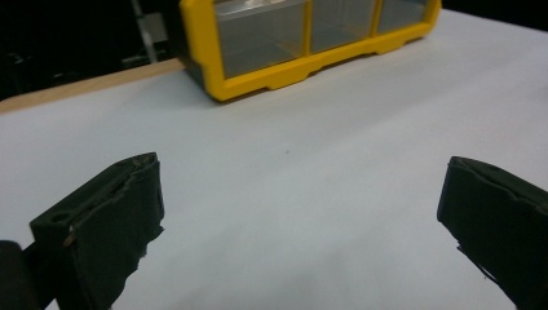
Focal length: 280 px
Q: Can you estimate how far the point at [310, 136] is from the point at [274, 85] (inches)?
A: 4
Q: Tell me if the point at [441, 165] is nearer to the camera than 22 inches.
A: Yes
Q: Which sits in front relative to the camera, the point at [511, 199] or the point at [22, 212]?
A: point at [511, 199]
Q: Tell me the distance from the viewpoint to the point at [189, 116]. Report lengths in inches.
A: 12
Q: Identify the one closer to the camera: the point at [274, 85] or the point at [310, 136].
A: point at [310, 136]
